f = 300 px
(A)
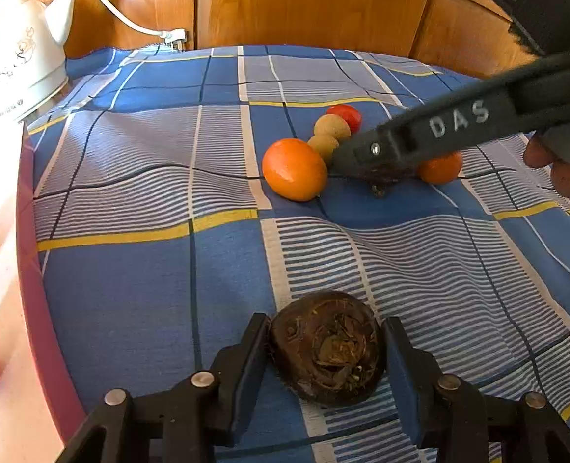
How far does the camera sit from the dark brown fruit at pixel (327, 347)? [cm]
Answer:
9.7
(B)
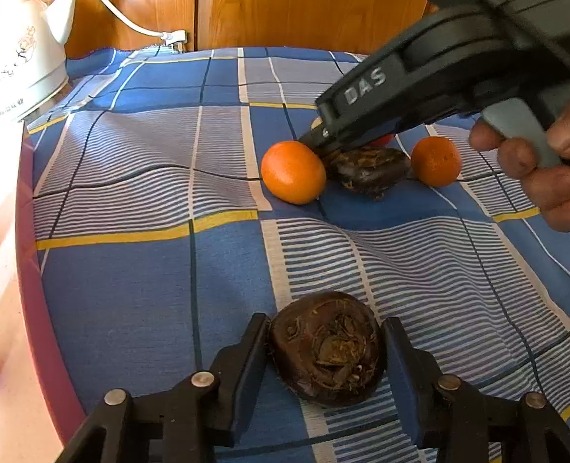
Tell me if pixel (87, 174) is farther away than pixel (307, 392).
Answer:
yep
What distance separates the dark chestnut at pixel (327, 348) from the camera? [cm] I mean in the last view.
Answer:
9.6
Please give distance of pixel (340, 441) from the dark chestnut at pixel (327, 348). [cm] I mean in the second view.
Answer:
3.9
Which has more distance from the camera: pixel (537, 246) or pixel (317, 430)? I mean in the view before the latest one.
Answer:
pixel (537, 246)
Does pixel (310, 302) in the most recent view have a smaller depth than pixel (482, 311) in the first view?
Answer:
yep
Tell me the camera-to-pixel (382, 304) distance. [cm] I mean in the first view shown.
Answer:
12.9
